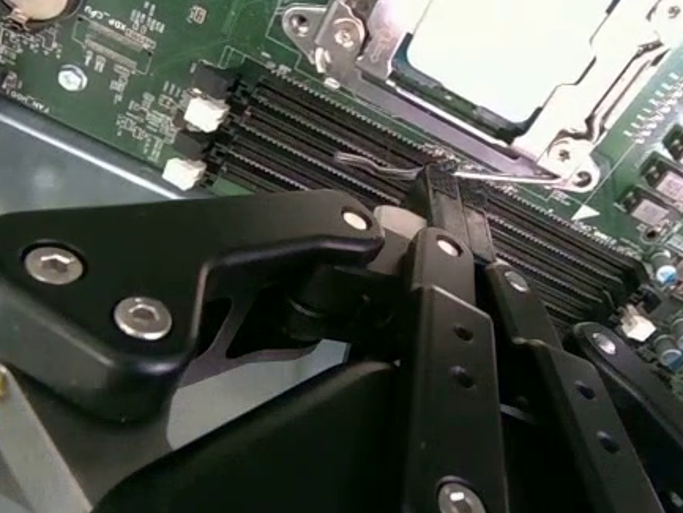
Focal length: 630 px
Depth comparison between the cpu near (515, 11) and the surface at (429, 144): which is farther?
surface at (429, 144)
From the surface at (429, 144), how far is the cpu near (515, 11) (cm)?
5
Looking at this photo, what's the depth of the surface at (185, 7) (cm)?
17
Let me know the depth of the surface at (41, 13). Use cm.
17
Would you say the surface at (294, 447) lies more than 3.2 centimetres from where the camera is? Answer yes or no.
yes
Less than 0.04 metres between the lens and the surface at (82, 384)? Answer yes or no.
no
